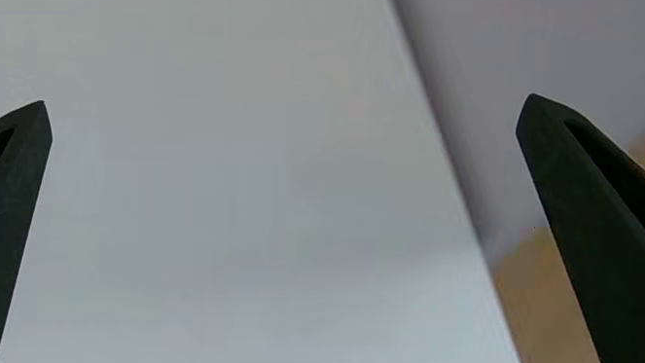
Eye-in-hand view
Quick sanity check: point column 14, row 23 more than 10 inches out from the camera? yes
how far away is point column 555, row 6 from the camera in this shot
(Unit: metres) 0.451 metres
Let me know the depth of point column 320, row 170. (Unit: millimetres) 489 millimetres
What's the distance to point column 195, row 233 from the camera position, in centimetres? 42.2 centimetres
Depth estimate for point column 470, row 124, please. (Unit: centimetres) 53.3 centimetres
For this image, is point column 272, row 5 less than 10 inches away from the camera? no
